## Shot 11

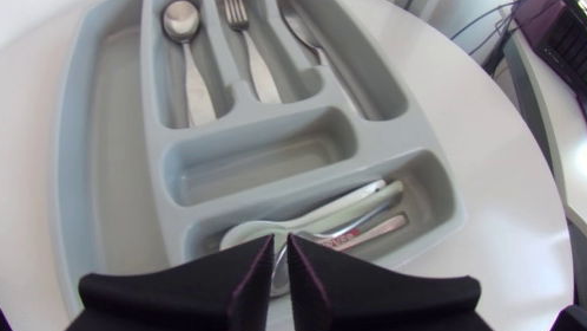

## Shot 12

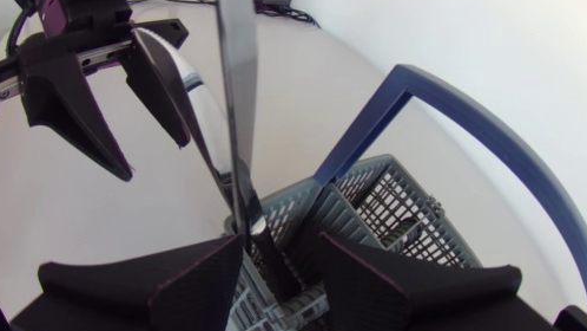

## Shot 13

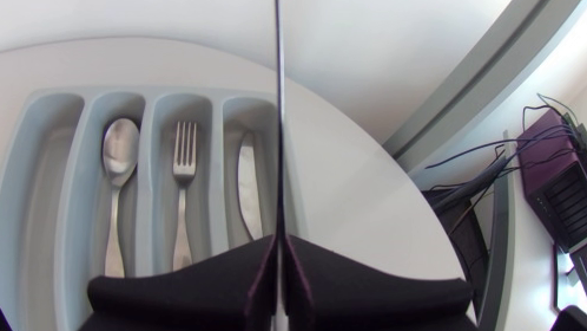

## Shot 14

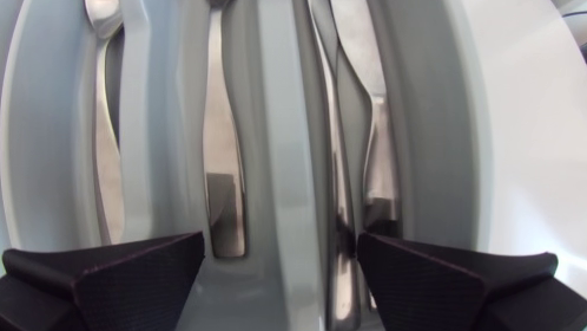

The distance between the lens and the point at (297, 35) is 11.4 cm.
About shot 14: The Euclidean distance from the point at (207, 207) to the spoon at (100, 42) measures 11.8 cm.
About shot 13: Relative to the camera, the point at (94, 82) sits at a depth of 26.9 cm.
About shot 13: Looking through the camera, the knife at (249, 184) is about 27.0 cm away.
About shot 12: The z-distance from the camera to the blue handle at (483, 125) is 8.0 cm.
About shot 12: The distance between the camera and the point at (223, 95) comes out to 39.6 cm.
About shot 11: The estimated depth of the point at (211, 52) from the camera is 22.7 cm.
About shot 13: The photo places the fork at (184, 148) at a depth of 25.5 cm.
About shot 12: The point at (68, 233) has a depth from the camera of 18.6 cm.
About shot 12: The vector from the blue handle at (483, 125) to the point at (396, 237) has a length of 11.4 cm.
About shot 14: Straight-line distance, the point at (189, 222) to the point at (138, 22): 10.5 cm.
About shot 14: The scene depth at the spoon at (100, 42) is 11.5 cm.
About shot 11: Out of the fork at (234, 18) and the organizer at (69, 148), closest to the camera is the organizer.
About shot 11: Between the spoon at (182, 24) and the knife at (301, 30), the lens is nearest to the spoon.
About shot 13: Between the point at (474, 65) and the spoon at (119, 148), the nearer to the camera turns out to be the spoon at (119, 148).
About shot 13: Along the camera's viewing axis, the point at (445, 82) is 29.8 cm out.
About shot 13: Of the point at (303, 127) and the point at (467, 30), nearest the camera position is the point at (303, 127).
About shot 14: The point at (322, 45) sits 11.2 cm from the camera.
